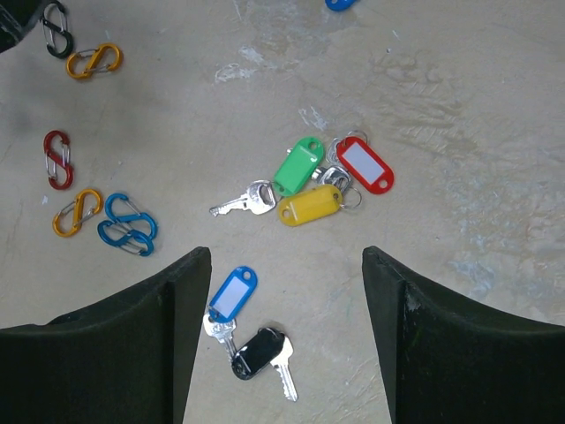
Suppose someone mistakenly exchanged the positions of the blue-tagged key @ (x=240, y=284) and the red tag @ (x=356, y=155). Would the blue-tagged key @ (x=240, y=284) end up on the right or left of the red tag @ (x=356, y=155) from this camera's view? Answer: right
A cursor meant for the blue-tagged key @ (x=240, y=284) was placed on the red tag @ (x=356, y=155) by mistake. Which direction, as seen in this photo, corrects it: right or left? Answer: left
